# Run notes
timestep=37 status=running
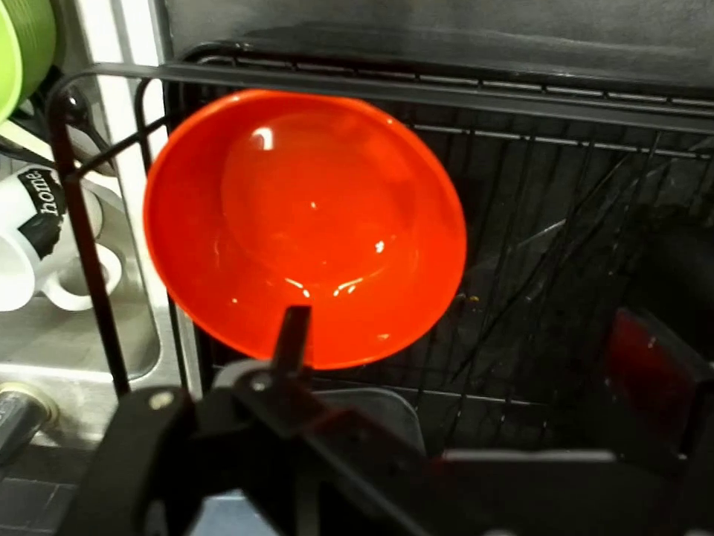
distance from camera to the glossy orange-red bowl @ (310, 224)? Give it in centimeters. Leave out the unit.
28.0
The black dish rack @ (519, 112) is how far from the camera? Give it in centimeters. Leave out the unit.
16.8
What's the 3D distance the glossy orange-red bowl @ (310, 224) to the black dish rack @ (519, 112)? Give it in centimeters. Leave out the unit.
13.7
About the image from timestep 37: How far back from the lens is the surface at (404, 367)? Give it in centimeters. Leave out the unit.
35.9
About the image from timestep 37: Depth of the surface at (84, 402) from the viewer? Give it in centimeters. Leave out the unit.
45.2
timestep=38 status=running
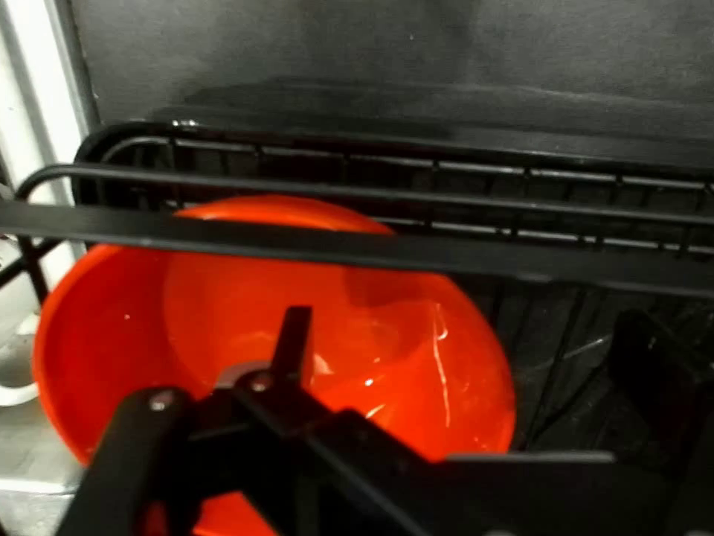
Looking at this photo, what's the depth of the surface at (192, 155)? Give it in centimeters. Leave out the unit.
17.4
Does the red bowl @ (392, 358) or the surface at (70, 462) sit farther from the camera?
surface at (70, 462)
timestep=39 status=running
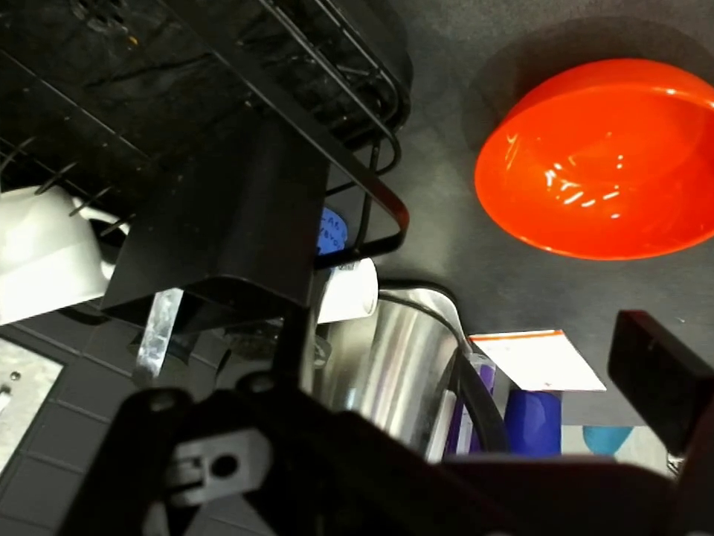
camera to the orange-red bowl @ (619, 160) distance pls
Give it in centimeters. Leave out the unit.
33.1
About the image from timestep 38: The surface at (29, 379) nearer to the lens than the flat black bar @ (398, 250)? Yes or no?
no
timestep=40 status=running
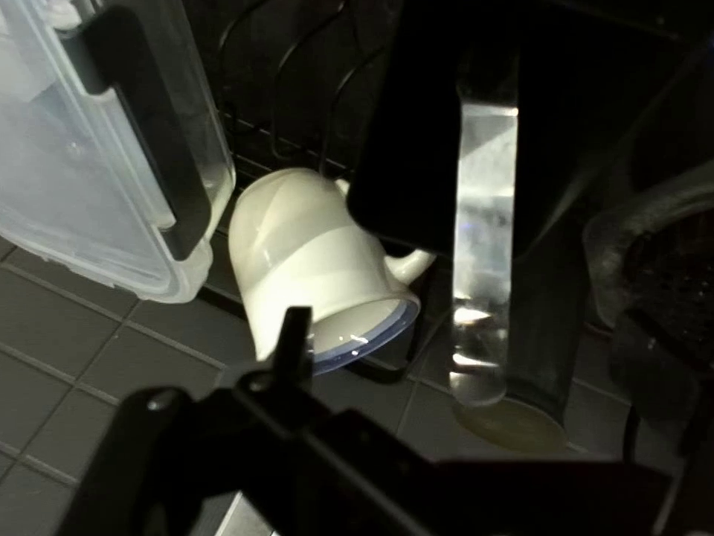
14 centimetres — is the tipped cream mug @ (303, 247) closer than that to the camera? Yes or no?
no
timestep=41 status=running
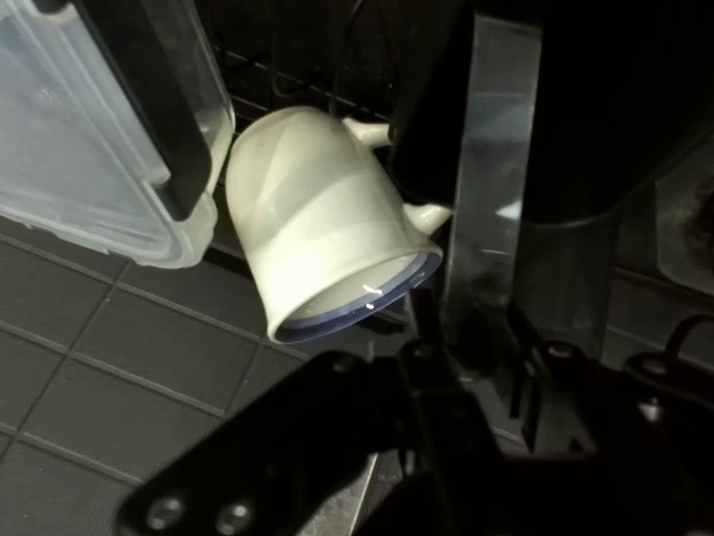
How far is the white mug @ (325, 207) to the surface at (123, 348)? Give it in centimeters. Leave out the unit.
16.9
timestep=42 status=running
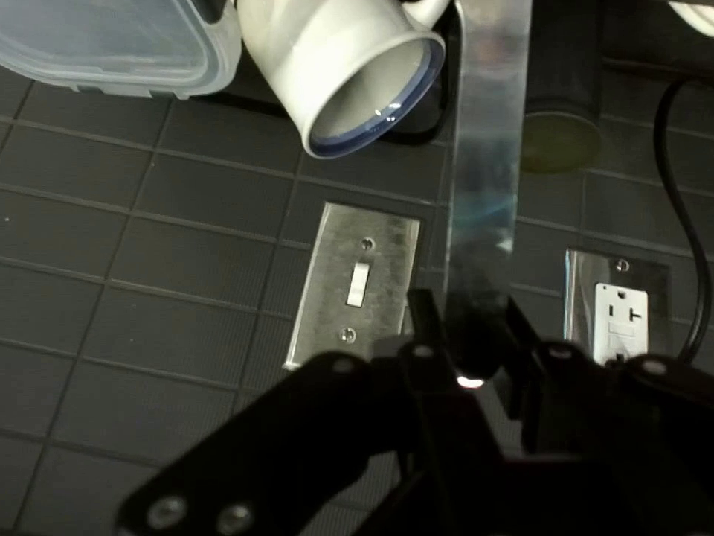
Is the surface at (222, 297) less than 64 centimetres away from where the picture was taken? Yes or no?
yes
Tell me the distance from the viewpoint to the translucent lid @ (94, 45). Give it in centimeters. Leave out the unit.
25.6
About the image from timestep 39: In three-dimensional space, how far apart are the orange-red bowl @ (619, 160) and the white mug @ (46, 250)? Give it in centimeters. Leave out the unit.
40.5
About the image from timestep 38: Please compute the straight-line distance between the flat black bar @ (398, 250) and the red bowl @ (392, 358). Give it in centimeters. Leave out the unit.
10.5
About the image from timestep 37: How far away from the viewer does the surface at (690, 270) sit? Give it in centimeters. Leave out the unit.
22.2
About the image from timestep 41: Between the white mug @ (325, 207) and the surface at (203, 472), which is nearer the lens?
surface at (203, 472)
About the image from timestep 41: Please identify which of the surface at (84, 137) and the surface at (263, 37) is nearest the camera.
surface at (84, 137)
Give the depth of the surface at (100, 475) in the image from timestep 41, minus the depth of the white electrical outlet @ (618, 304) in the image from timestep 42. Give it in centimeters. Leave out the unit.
-5.8
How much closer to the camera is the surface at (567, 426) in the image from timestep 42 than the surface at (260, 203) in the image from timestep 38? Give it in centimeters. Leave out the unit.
3.6
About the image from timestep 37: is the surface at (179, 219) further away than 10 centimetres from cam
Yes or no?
yes
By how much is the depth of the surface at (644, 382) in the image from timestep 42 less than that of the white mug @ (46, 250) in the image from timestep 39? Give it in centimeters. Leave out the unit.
29.9
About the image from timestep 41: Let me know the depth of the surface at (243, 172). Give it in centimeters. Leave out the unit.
25.4
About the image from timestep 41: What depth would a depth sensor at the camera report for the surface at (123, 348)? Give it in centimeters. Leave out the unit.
32.2
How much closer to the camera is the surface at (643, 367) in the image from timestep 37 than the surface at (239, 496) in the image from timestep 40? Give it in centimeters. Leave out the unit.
17.6
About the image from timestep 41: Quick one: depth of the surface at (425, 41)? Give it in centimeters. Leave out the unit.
10.4
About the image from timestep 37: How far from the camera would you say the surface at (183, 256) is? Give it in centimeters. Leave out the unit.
25.4
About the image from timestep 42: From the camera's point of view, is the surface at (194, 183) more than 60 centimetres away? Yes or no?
no
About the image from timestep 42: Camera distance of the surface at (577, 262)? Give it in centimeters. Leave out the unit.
36.1
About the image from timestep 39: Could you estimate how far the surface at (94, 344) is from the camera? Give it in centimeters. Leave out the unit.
54.3
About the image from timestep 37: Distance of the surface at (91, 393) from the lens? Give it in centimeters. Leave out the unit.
44.3
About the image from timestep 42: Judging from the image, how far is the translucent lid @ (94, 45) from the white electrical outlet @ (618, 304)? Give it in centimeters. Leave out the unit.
33.1
